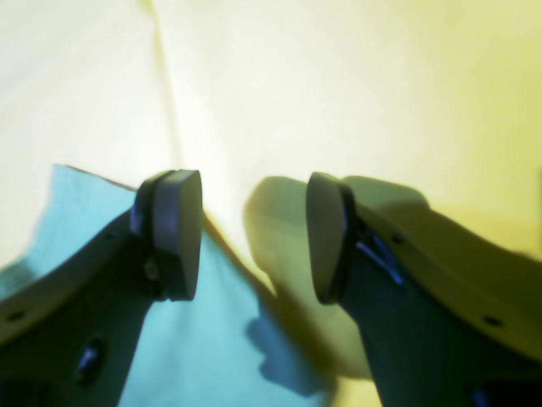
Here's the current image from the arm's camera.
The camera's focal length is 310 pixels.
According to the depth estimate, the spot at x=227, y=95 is 6.9 inches from the camera.
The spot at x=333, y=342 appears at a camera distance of 5.3 inches.
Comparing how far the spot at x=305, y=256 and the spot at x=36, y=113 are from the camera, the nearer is the spot at x=305, y=256.
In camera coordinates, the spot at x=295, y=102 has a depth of 6.2 inches.
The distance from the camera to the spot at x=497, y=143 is 4.8 inches.
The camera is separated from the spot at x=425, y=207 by 5.0 inches.
